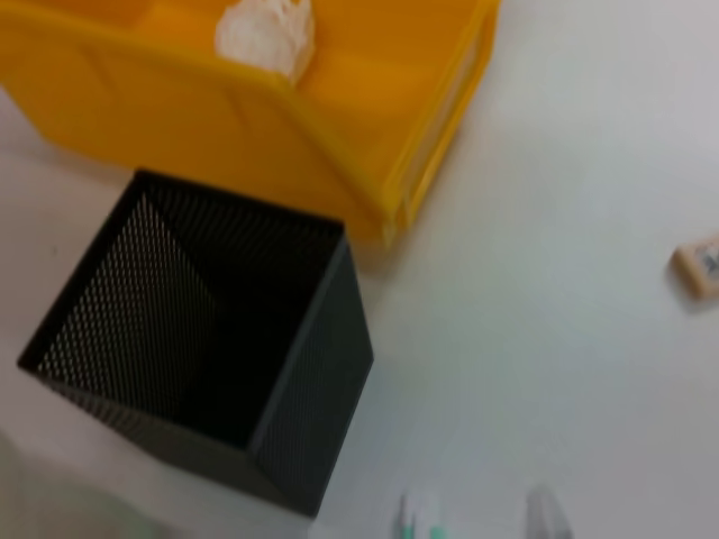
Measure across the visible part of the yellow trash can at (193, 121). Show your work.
Actual size ≈ 21.1 cm
Edges: (32, 121), (457, 121)
Size in pixels = 457 − 32 = 425 px
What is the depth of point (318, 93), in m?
0.37
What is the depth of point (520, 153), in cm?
33.9
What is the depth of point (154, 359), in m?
0.26
